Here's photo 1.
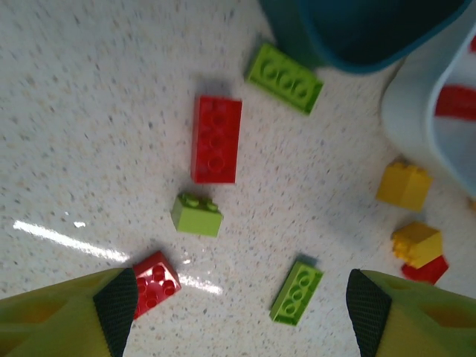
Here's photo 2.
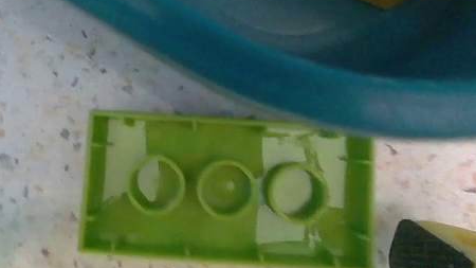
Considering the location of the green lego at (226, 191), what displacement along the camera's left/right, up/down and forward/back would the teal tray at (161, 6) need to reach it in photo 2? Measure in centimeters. 1.2 to the right, 3.1 down, 5.3 forward
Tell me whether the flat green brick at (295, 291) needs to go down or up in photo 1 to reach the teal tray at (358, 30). up
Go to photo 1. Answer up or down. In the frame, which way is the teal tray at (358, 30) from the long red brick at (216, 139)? up
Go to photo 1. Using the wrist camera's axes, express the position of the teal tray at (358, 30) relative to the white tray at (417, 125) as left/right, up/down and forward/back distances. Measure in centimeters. 4.4 to the left, 8.8 up, 1.4 forward
